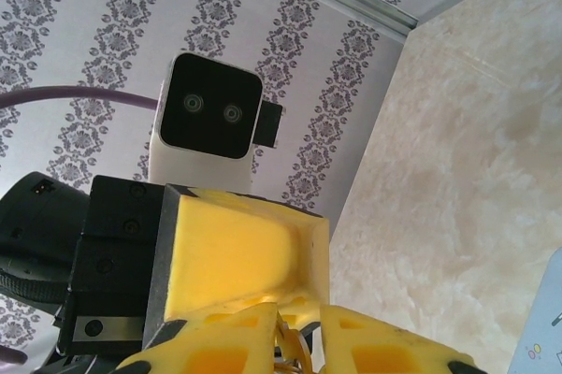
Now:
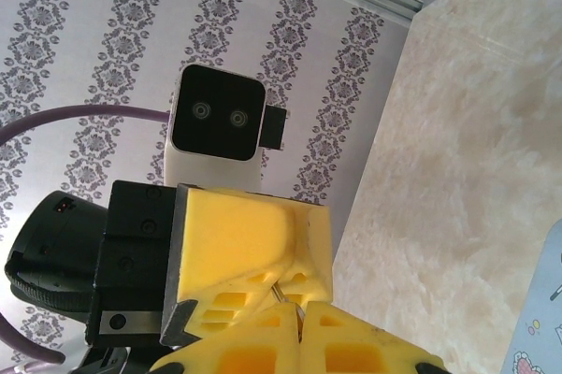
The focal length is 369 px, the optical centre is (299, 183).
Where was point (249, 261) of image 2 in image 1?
moved
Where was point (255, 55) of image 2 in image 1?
[251, 61]
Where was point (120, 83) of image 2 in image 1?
[110, 80]
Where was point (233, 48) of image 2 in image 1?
[228, 52]
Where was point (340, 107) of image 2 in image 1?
[333, 117]
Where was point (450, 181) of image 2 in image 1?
[442, 198]
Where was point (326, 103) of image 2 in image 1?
[319, 112]
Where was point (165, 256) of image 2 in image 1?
moved
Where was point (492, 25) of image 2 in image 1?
[488, 49]
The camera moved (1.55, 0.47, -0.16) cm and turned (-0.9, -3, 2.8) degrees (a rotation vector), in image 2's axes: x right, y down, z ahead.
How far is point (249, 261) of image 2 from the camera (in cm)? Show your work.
Same point in image 1: it moved, so can't triangulate
Estimated depth ≈ 9.6 cm
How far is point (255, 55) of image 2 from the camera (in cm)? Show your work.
Same point in image 1: (251, 61)
Lens distortion: small
With the camera's turn undone = (251, 61) rotated by (0.9, 3, -2.8) degrees = (264, 57)
Parallax in x = 264 - 255 = 9 px, too small to triangulate
Estimated depth ≈ 67.7 cm
